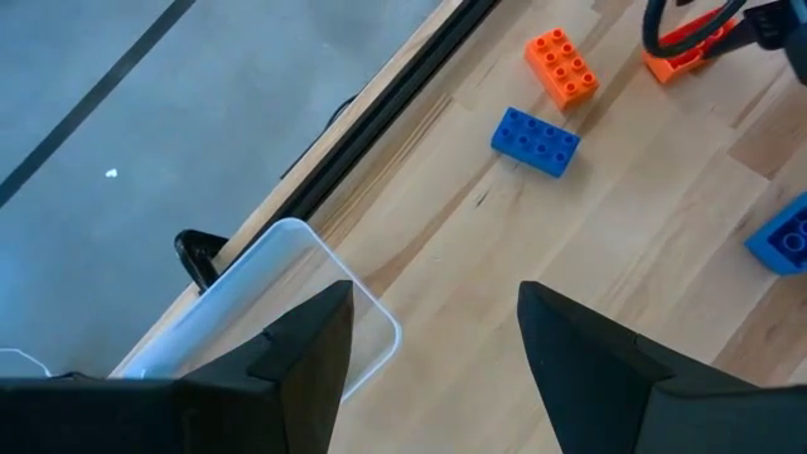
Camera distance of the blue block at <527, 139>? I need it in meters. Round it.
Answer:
0.33 m
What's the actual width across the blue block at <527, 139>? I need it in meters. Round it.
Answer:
0.04 m
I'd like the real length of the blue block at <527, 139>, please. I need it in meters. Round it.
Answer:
0.06 m
